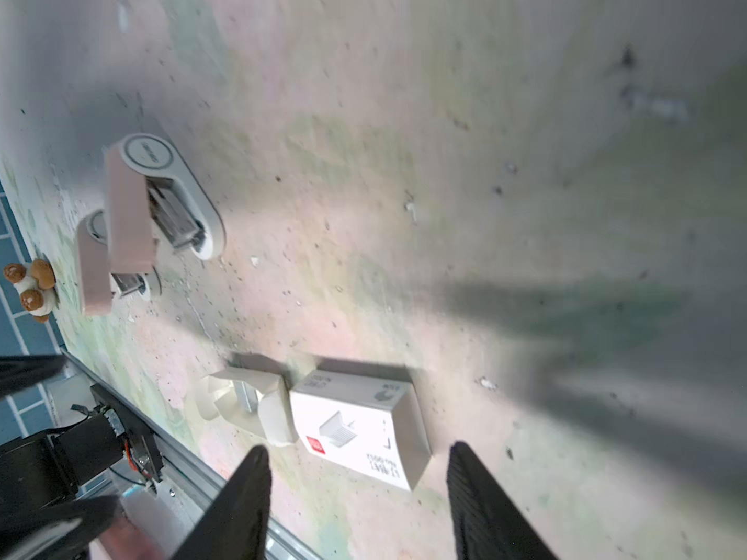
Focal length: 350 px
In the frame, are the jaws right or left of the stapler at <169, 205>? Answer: right
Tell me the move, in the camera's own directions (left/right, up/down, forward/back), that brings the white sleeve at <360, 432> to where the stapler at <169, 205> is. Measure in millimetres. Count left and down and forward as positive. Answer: (93, -84, 45)
